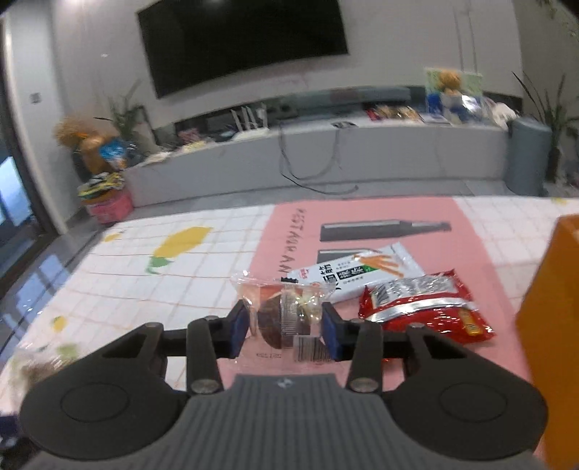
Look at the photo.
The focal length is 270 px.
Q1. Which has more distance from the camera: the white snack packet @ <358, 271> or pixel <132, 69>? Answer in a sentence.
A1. Pixel <132, 69> is the farther one.

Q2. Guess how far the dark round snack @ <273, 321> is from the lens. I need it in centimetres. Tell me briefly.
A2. Estimated at 12.3 centimetres.

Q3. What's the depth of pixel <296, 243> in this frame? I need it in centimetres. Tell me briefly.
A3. 34.1 centimetres or so.

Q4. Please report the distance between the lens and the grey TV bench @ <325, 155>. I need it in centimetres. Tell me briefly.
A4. Roughly 134.2 centimetres.

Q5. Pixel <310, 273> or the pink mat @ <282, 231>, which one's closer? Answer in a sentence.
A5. That would be pixel <310, 273>.

